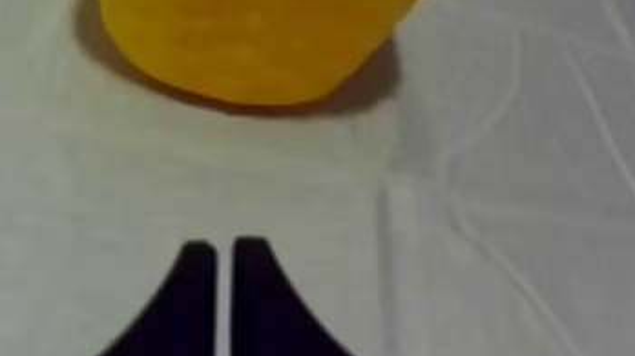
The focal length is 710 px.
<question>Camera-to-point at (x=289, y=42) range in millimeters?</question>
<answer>313 mm</answer>
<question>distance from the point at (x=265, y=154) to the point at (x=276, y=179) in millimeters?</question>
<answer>16 mm</answer>
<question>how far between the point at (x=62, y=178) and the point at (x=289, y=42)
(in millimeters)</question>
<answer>117 mm</answer>
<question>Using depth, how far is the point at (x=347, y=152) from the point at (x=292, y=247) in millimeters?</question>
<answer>67 mm</answer>
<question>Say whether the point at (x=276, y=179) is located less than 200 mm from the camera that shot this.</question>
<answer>nope</answer>
